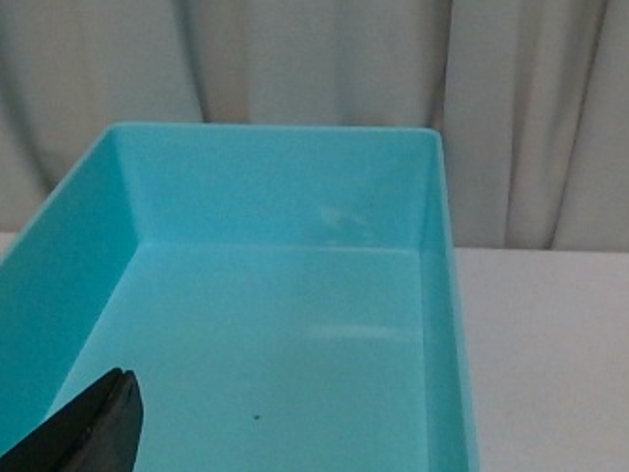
How far are the point at (223, 382) and the point at (244, 129) from each other?
A) 31.0 centimetres
B) 10.4 centimetres
C) 53.6 centimetres
D) 17.9 centimetres
Answer: D
Is the point at (27, 118) less than 100 centimetres from the camera?
A) No
B) Yes
Answer: B
Please estimate how far the point at (267, 116) lies from the point at (308, 304).
A) 44.1 centimetres
B) 29.9 centimetres
C) 20.3 centimetres
D) 13.8 centimetres
Answer: D
is the point at (267, 116) closer than 77 centimetres to the camera
A) No
B) Yes
Answer: B
Compute the depth of the point at (308, 304) in camera coordinates.
A) 99.8 centimetres
B) 52.7 centimetres
Answer: B
Measure how far the point at (531, 142) and the point at (424, 29) are from each other.
A) 11.5 centimetres
B) 19.0 centimetres
Answer: A
